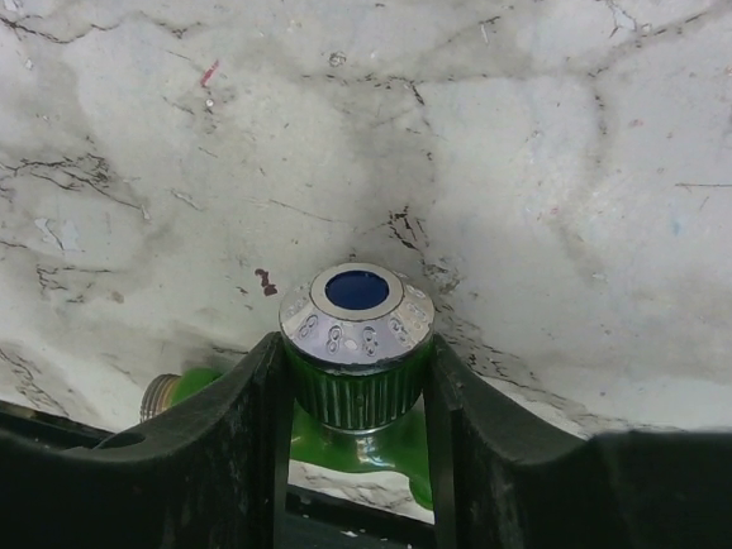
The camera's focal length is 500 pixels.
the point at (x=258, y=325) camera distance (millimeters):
162
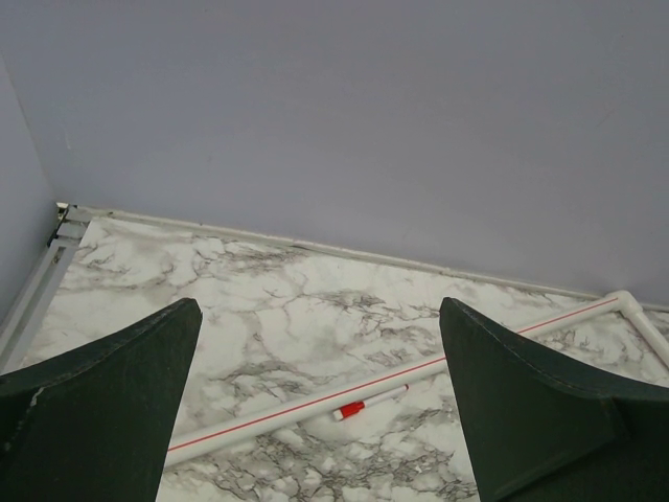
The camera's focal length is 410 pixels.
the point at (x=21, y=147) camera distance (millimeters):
484
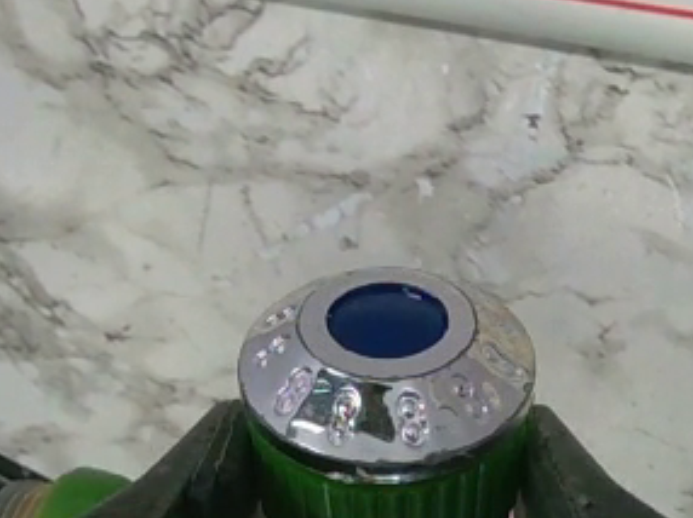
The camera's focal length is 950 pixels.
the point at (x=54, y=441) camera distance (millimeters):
433
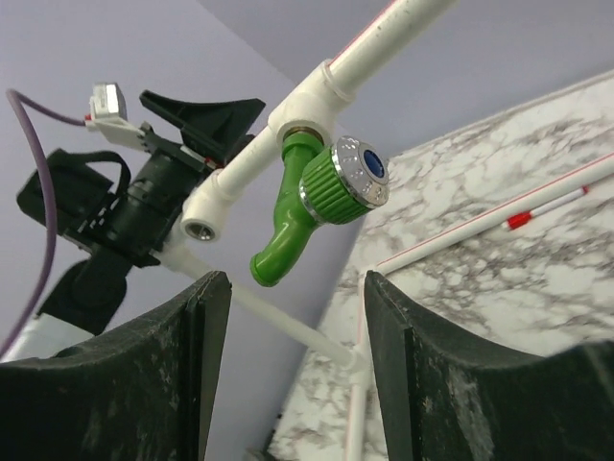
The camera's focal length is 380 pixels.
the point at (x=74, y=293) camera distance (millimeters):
332
